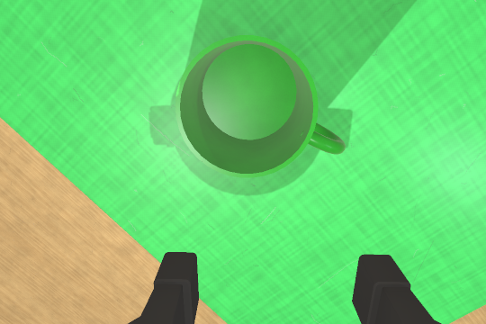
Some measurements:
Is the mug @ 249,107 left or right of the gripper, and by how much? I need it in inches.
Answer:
left 0.3 inches
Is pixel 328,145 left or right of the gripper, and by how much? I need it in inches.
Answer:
right 1.8 inches
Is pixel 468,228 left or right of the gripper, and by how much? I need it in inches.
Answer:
right 8.5 inches
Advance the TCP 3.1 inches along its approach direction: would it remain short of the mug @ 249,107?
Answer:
yes
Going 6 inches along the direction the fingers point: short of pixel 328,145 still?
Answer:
no
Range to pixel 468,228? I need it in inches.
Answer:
12.5 inches
